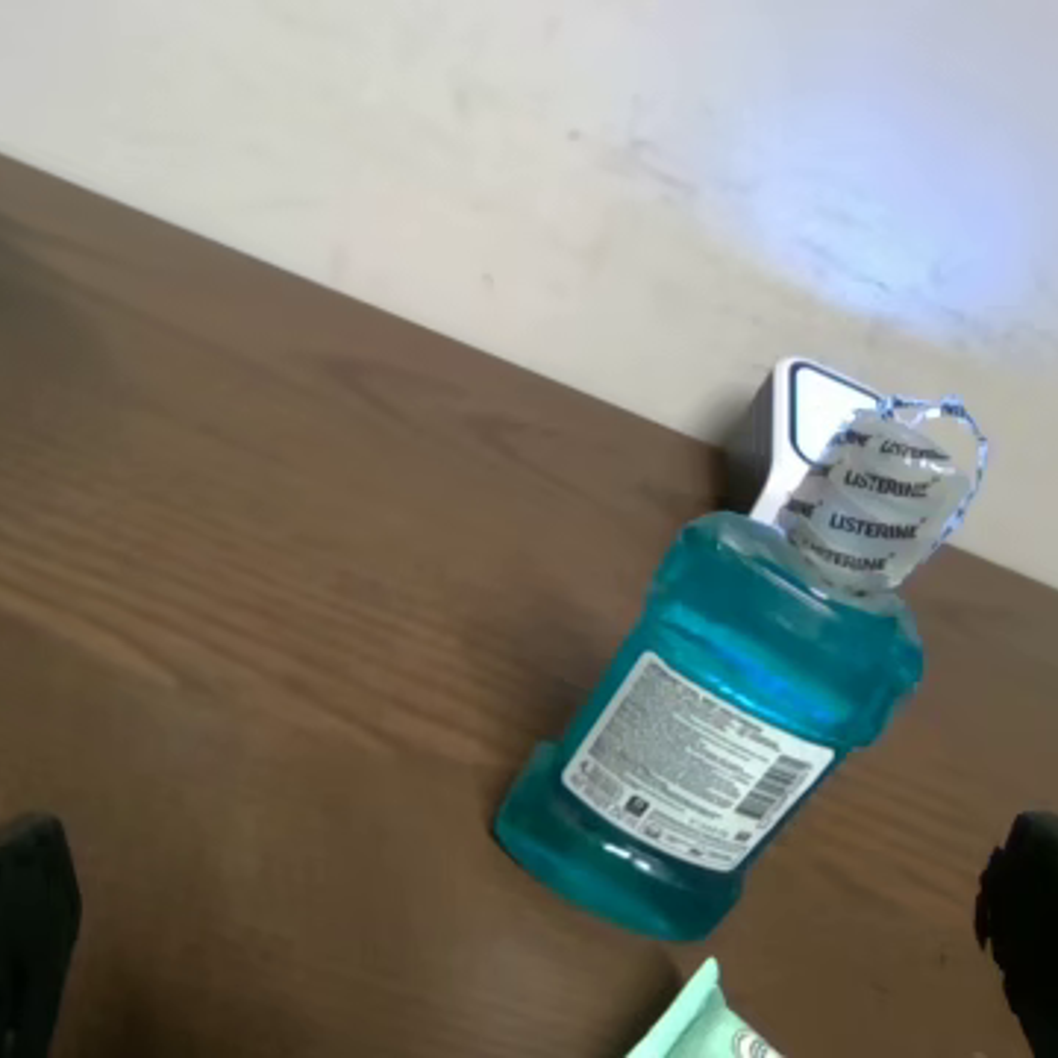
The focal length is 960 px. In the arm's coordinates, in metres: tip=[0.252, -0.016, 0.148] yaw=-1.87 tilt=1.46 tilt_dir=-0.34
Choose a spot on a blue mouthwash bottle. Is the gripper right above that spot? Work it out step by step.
Blue mouthwash bottle: at (733, 721)
Where the gripper would land: below the image
Error right in the image ≈ 0.090 m
Error up in the image ≈ 0.121 m
Image right, in the arm's axes = (cos(yaw), sin(yaw)) = (cos(-1.87), sin(-1.87)) = (-0.295, -0.956)
Image up, in the arm's axes = (-sin(yaw), cos(yaw)) = (0.956, -0.295)
Move = error right × image right + error up × image up = 0.090 × (-0.295, -0.956) + 0.121 × (0.956, -0.295) = (0.089, -0.122) m
Target = tip + move = (0.252, -0.016) + (0.089, -0.122) = (0.341, -0.138) m
Length of the move = √(0.089² + (-0.122)²) = 0.151 m
Lined up (within 0.02 m)? 0.151 ≥ 0.02, so no
